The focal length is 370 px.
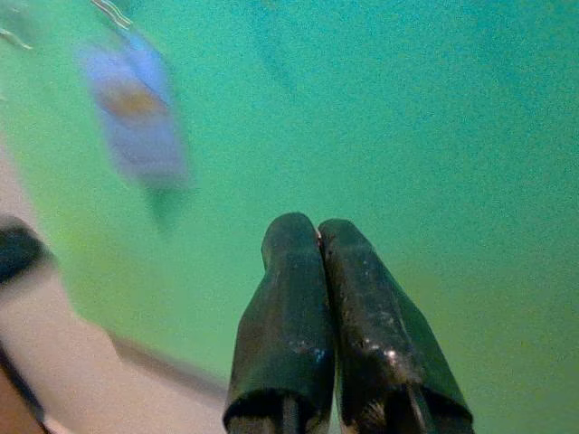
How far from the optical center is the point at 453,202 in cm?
18.8

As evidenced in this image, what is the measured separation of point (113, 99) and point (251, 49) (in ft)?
0.43

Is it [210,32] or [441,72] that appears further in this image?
[210,32]

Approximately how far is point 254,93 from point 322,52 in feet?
0.16

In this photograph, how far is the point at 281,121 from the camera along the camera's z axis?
21.5 cm

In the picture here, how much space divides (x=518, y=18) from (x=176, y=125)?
0.20 meters

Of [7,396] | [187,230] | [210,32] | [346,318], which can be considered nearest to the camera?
[346,318]

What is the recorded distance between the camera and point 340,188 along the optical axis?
0.21 m

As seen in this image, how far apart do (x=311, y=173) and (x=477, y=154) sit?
0.295 feet

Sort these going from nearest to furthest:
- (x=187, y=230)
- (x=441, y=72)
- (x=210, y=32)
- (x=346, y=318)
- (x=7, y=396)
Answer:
(x=346, y=318) < (x=441, y=72) < (x=210, y=32) < (x=187, y=230) < (x=7, y=396)

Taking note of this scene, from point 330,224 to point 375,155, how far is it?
116 mm

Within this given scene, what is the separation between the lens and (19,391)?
855 millimetres

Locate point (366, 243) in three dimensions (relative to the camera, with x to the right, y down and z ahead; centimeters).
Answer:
(1.7, 0.7, 8.1)

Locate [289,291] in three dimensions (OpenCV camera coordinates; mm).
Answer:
(0, 14, 64)

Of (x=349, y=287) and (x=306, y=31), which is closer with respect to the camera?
(x=349, y=287)

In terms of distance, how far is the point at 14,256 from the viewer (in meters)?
0.17

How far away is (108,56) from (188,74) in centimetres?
7.4

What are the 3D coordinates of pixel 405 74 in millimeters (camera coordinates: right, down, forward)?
(56, -67, 175)

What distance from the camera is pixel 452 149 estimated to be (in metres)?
0.18

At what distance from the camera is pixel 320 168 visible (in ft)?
0.71

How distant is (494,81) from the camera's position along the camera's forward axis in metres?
0.16

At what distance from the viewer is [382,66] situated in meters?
0.18

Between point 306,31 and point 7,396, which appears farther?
point 7,396
